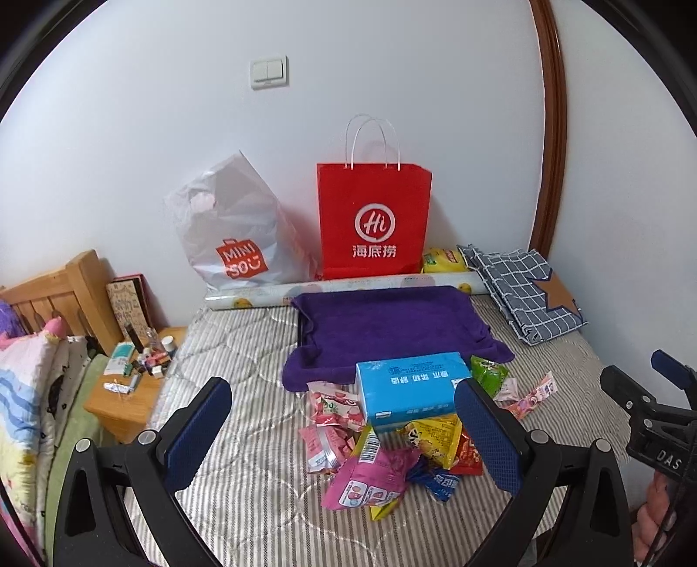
more distant of the spot at pixel [465, 214] / the spot at pixel [515, 381] - the spot at pixel [465, 214]
distance camera to the spot at pixel [477, 474] - 25 cm
camera depth of the spot at pixel [463, 283] - 57 cm
depth of the spot at pixel [356, 215] - 52 cm
camera-to-spot at pixel [356, 257] distance - 58 cm
